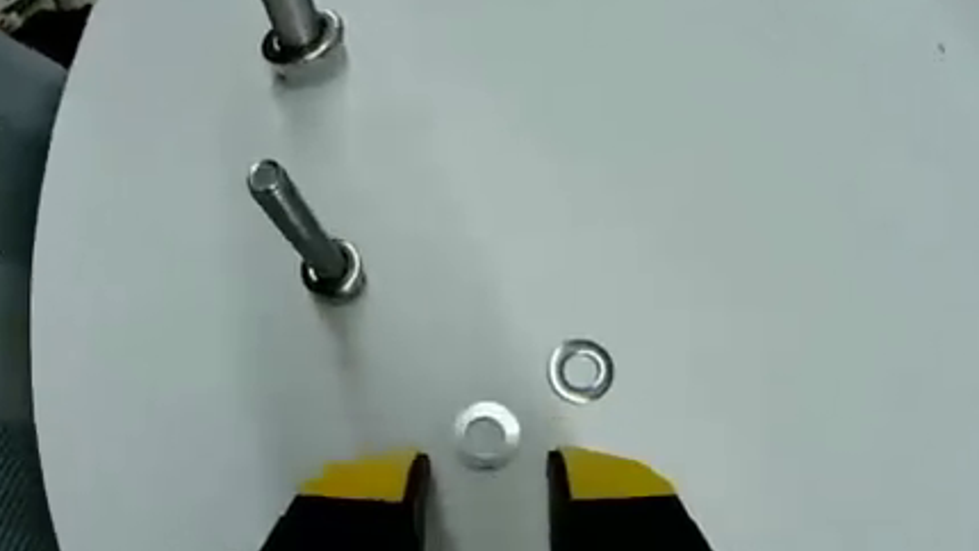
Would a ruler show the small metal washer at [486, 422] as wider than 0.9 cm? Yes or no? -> Yes.
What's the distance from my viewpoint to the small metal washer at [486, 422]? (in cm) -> 13.5
